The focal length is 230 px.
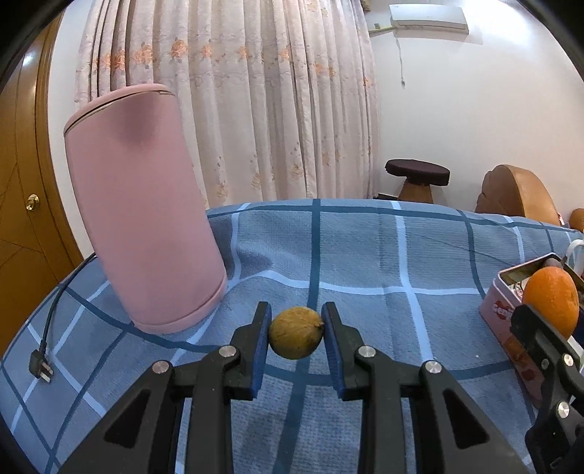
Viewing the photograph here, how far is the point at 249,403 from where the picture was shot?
5.26 inches

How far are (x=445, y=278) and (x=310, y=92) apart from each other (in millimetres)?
1435

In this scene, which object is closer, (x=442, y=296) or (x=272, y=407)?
(x=272, y=407)

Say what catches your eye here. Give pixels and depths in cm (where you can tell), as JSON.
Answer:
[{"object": "small round yellow-brown fruit", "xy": [295, 337], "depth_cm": 9.7}, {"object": "tall pink cylinder", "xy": [145, 218], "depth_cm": 14.9}, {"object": "tin", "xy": [500, 310]}, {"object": "blue checked cloth", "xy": [365, 248], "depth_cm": 25.4}]

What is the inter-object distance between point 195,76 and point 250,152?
495mm

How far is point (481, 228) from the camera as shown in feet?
0.742

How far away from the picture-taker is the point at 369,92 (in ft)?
5.646

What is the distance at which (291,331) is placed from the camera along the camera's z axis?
0.098 meters

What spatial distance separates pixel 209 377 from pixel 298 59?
5.049ft

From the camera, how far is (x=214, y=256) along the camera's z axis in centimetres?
23.4

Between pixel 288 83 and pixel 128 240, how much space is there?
1.248 meters

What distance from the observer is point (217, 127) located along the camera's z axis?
34.40 inches

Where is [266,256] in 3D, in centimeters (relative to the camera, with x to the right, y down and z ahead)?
(-3.1, 0.6, 25.8)

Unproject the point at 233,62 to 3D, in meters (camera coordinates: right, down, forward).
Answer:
(-0.292, -0.917, 0.771)

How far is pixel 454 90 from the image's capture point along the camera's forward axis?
4.416 feet

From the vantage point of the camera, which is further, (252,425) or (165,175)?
(165,175)

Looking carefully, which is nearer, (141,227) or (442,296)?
(141,227)

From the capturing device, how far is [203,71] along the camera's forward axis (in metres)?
0.692
